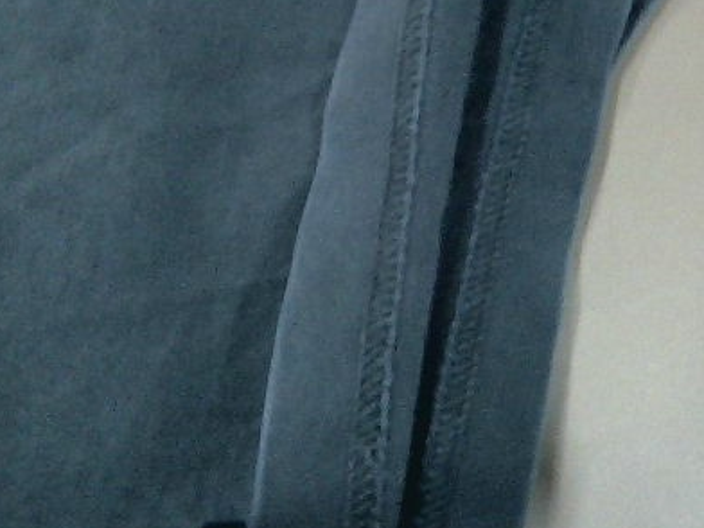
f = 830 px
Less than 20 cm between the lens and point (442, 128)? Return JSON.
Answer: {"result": true}
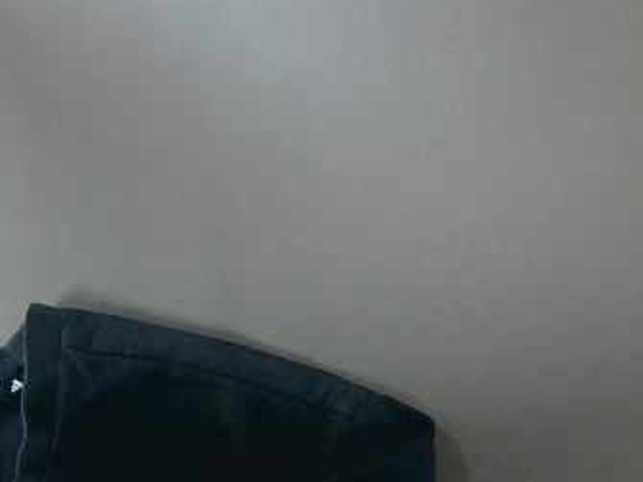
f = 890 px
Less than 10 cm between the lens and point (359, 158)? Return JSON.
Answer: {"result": false}
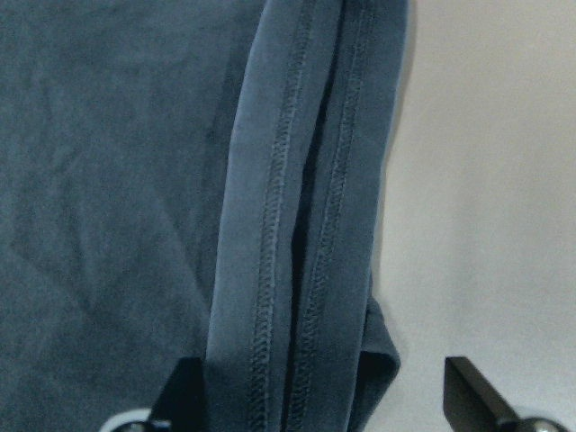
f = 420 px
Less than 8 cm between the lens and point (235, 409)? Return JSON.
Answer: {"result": false}
